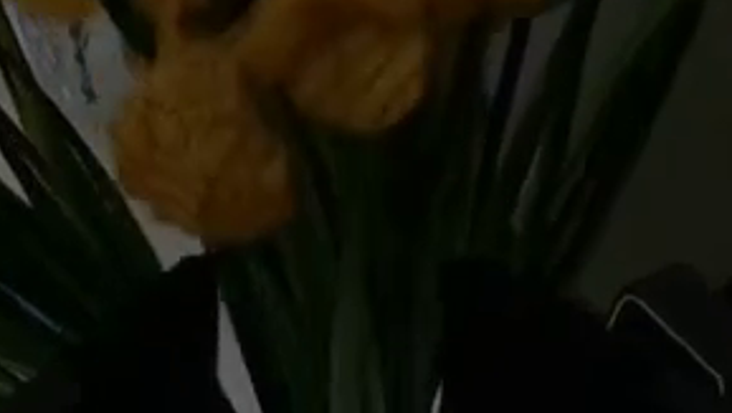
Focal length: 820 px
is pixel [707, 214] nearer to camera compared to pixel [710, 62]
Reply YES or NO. YES.
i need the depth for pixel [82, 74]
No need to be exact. The depth is 40 cm.
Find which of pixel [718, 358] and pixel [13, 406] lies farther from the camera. Pixel [718, 358] is more distant.
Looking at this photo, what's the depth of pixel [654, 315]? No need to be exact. It's about 28 cm away.
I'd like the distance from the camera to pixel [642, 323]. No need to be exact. Maybe 29 cm.
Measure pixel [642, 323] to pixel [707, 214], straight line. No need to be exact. roughly 127 cm
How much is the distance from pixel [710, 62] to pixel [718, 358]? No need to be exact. Around 162 cm.
